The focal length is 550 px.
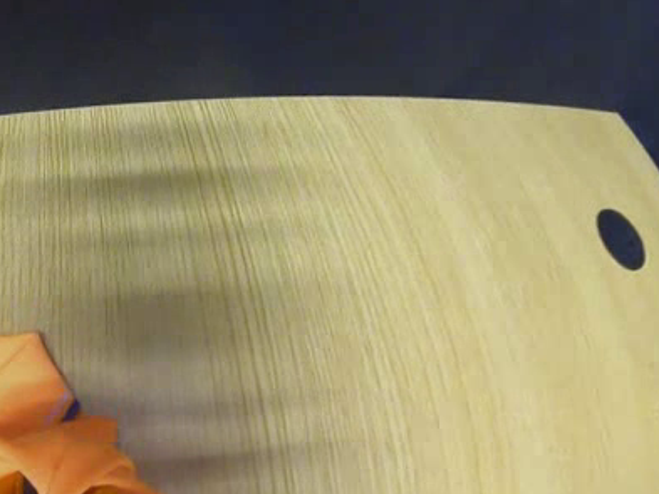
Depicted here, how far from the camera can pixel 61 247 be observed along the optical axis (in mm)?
253

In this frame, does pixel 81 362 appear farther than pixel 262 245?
No

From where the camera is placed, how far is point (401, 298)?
0.297 meters

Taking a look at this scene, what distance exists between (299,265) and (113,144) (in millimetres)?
141

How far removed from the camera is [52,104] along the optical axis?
0.294 meters

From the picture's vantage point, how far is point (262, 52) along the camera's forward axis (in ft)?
1.019

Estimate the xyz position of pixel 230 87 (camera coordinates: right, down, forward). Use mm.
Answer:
(-58, -117, 337)

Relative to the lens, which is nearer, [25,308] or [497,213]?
[25,308]

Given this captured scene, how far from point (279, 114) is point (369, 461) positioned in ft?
0.809

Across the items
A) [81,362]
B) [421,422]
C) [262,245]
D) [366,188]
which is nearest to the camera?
[81,362]

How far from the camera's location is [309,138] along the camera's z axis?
352 mm

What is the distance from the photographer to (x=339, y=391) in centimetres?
25.4

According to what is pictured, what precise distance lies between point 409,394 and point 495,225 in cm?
14.9

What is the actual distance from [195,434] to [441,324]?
0.148m

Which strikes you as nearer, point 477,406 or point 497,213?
point 477,406

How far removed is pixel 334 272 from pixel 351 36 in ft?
0.525

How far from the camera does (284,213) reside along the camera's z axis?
0.308 meters

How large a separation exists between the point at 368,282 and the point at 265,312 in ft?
0.206

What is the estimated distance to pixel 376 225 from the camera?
32.3 cm

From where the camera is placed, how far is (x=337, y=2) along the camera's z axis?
28.4 cm

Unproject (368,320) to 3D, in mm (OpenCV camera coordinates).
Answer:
(22, 42, 283)

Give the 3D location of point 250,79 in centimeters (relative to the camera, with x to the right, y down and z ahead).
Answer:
(-4.3, -12.1, 33.4)

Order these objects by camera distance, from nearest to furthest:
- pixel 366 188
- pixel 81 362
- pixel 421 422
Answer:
pixel 81 362, pixel 421 422, pixel 366 188
